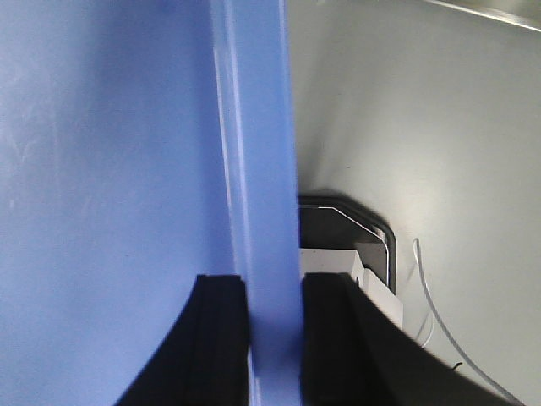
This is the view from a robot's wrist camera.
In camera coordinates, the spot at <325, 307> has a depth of 9.7 centimeters.
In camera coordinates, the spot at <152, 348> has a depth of 18.4 centimeters.
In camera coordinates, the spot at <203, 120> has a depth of 15.8 centimeters.
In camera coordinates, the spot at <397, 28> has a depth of 96.9 centimeters.
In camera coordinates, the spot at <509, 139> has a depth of 90.6 centimeters.
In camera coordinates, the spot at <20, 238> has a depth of 15.8 centimeters.
